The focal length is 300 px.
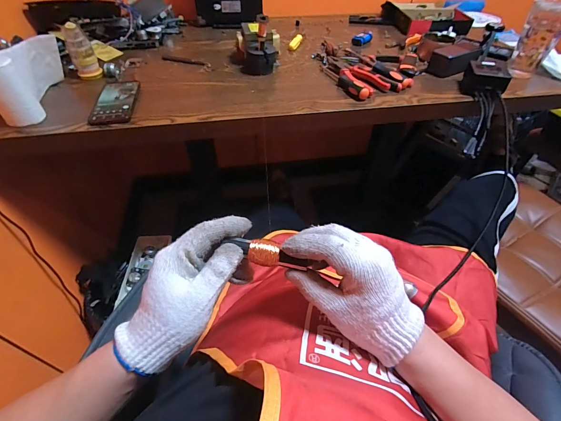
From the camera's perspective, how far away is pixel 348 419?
0.190 m

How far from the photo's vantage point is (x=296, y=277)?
29.6 centimetres

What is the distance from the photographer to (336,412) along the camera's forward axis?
0.189 meters

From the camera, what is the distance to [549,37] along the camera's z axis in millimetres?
628

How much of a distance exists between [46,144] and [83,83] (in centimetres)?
16.2

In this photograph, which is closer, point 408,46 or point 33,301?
point 33,301

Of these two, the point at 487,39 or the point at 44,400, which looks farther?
the point at 487,39

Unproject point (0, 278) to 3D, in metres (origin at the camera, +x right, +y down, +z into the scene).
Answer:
(-0.580, 0.142, 0.619)

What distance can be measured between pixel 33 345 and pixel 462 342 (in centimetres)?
89.2

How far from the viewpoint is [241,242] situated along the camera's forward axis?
30.8 cm

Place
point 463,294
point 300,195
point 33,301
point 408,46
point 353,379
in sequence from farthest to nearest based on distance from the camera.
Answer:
point 300,195 → point 408,46 → point 33,301 → point 463,294 → point 353,379

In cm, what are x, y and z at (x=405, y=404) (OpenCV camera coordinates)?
(10.8, 16.7, 25.7)

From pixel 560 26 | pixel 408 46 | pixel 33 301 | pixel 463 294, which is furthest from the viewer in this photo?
pixel 408 46

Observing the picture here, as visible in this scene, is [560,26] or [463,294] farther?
[560,26]

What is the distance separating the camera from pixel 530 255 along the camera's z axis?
739mm

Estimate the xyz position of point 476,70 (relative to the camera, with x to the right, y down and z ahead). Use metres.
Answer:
(0.405, -0.289, 0.616)

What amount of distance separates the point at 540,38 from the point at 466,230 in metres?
0.449

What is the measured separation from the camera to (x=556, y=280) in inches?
26.94

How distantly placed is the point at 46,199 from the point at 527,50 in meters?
1.185

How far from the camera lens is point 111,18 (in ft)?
2.707

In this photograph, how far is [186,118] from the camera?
22.24 inches

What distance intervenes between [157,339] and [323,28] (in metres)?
0.981

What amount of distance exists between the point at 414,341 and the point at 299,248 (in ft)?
0.443
